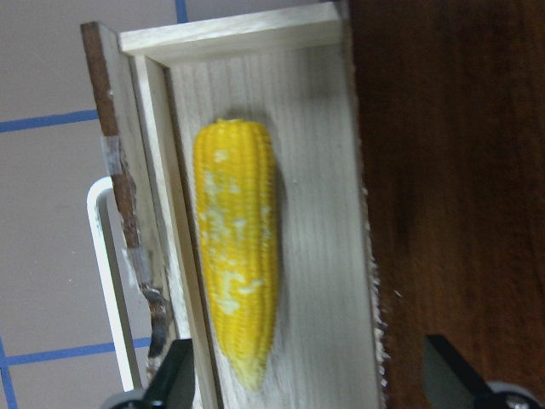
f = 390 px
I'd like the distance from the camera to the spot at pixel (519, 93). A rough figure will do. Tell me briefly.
It's 19 cm away.
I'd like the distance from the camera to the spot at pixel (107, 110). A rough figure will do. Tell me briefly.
It's 19 cm away.
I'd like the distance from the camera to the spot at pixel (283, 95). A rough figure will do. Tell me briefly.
It's 27 cm away.
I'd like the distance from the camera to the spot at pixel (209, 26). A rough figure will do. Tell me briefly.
It's 21 cm away.
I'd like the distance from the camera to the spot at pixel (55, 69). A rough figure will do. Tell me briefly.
It's 38 cm away.
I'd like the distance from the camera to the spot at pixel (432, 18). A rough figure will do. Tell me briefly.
It's 18 cm away.
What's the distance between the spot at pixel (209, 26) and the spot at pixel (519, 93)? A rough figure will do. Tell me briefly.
Estimated: 16 cm.
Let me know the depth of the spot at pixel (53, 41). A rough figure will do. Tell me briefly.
That's 37 cm.
